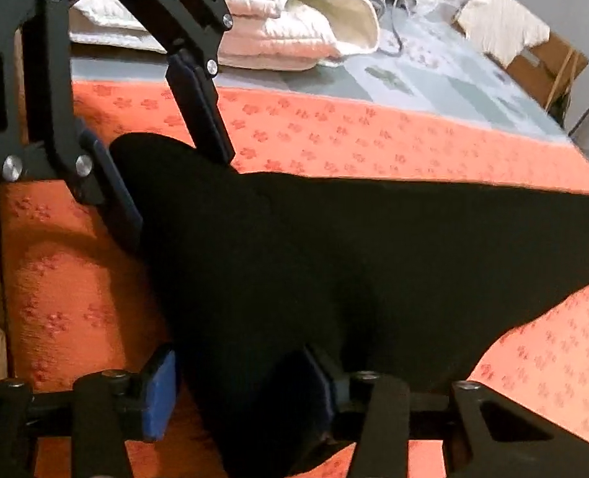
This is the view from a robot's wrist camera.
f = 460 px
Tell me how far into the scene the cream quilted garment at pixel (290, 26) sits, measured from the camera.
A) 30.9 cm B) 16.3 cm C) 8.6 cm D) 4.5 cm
A)

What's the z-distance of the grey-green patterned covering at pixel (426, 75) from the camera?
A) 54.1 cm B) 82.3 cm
A)

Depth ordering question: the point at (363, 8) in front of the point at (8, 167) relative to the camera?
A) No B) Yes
A)

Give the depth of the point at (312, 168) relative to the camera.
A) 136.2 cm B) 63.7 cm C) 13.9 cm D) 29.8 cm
D)

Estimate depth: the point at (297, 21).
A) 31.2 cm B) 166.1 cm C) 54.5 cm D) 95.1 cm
A)

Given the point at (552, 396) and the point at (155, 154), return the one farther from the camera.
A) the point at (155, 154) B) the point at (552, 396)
B)

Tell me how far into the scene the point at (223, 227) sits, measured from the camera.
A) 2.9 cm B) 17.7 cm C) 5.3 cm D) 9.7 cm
B)

